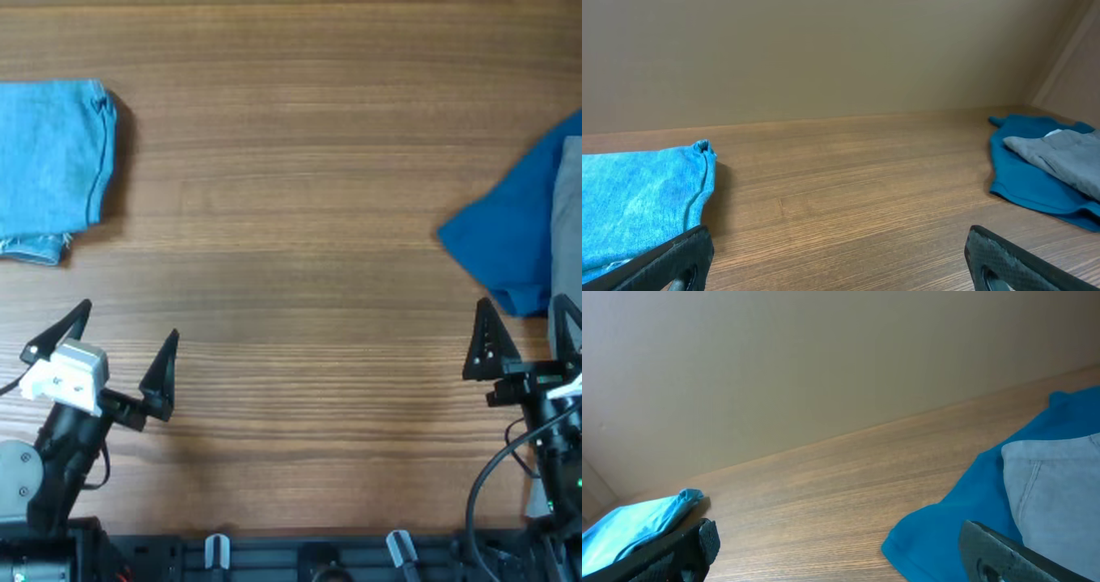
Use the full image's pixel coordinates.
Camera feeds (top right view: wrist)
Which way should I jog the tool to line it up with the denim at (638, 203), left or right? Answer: Pretty sure it's left.
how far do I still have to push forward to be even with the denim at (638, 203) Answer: 0.16 meters along the approach axis.
